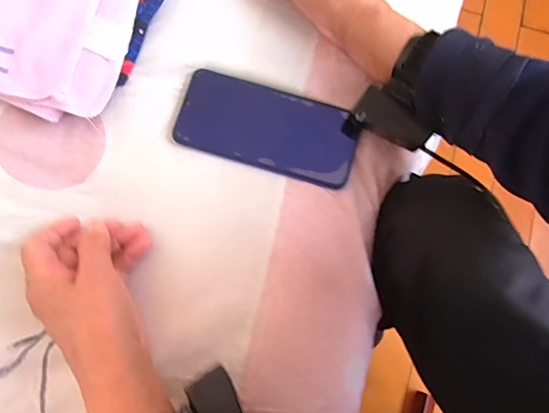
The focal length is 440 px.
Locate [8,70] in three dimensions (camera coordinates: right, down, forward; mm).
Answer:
(-234, -120, 388)

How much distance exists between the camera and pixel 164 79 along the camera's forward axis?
0.41 metres

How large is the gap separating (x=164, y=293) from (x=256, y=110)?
0.18m

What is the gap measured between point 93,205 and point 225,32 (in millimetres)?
202

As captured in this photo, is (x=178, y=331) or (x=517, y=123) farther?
(x=178, y=331)

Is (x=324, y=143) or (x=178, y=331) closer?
(x=178, y=331)

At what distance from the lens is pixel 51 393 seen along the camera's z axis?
34.2cm

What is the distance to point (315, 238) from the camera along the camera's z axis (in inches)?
15.24

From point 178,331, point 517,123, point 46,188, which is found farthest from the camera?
point 46,188

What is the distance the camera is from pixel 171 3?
0.43 meters

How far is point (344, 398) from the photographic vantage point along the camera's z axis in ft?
1.27

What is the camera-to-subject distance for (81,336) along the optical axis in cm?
29.4

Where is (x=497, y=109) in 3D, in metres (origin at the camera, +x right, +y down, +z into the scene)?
(0.165, -0.072, 0.329)

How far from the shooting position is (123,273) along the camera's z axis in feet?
1.19

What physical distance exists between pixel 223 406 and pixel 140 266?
13.2 centimetres

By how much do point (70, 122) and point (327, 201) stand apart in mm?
247

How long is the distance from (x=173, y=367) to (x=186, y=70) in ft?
0.86

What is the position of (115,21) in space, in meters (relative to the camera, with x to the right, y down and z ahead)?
(-0.141, -0.164, 0.393)

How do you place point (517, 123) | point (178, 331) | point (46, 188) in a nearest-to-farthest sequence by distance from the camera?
point (517, 123)
point (178, 331)
point (46, 188)

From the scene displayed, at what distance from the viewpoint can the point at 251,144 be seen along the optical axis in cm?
39.6

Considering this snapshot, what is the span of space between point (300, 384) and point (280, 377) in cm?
1.9

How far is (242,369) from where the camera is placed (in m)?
0.35

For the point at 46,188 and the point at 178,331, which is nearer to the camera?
the point at 178,331
